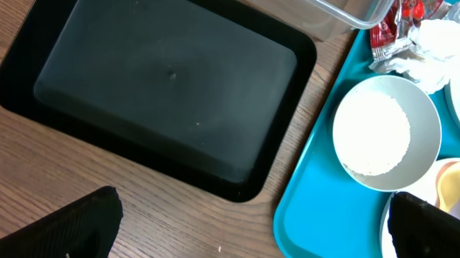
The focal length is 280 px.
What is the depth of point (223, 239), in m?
0.316
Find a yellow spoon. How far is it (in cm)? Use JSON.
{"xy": [451, 179], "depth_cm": 33.9}
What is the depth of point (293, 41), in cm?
31.4
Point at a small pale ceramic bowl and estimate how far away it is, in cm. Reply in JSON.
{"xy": [397, 87], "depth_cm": 31.1}
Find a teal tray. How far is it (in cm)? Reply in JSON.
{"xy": [327, 217], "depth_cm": 32.8}
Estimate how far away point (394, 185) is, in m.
0.301
